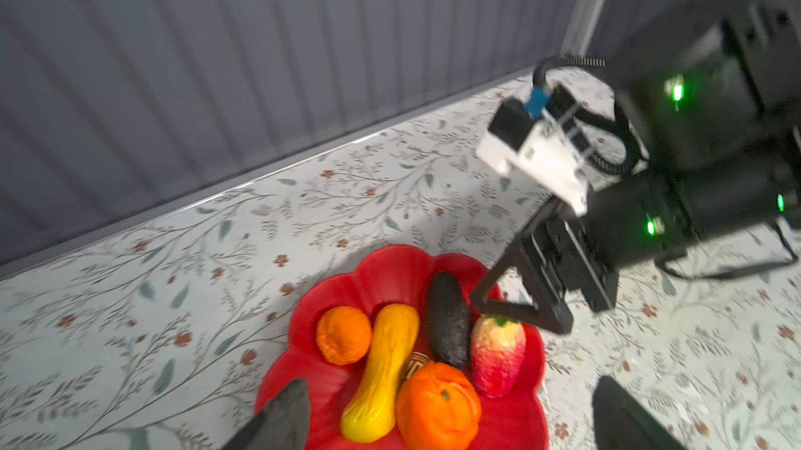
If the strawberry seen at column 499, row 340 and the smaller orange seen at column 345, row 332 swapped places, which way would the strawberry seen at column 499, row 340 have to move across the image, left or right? left
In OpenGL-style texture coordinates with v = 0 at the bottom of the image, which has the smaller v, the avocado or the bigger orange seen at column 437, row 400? the bigger orange
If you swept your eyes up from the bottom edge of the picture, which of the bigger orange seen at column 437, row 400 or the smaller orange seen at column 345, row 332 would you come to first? the bigger orange
